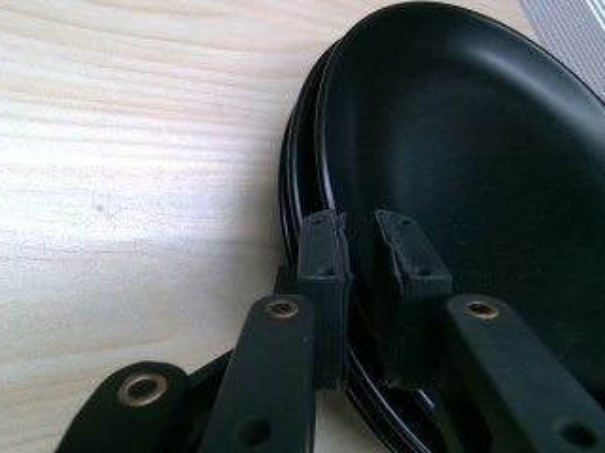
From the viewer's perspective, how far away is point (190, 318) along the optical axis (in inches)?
5.27

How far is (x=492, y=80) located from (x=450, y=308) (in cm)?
18.5

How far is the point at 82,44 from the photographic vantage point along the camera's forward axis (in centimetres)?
15.8

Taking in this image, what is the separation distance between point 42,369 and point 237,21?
165 millimetres

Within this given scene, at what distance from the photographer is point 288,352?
2.44 inches

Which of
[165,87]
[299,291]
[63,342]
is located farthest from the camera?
[165,87]

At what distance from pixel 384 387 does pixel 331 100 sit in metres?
0.10

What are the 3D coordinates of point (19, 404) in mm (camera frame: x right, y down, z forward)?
(-73, 46, 108)

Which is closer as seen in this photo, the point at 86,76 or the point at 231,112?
the point at 86,76

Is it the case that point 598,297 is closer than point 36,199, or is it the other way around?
point 36,199

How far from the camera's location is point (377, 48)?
0.17 m

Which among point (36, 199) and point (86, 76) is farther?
point (86, 76)

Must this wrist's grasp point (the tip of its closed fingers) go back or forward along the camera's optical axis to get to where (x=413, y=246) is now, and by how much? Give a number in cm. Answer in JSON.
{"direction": "back", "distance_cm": 2.5}

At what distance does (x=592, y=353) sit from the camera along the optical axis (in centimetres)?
16.9

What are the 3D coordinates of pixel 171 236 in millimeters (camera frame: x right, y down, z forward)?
(-45, 4, 142)

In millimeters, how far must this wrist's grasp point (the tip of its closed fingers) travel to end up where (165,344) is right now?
65

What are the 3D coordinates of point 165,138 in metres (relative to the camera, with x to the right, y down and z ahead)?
(-0.051, -0.033, 0.157)

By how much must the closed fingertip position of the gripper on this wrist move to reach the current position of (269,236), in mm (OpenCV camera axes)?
(-27, -4, 45)

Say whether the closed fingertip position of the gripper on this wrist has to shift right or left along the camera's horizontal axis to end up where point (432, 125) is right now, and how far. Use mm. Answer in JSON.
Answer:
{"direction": "right", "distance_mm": 45}

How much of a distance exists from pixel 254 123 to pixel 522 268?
0.13 m

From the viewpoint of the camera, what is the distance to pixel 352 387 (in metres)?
0.10

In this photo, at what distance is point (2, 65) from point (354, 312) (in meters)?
0.14

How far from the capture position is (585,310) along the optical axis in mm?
178

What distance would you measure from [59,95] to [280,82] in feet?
0.30

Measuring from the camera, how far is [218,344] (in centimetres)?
13.4

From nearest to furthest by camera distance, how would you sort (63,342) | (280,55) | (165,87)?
(63,342) → (165,87) → (280,55)

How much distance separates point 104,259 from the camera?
13.1cm
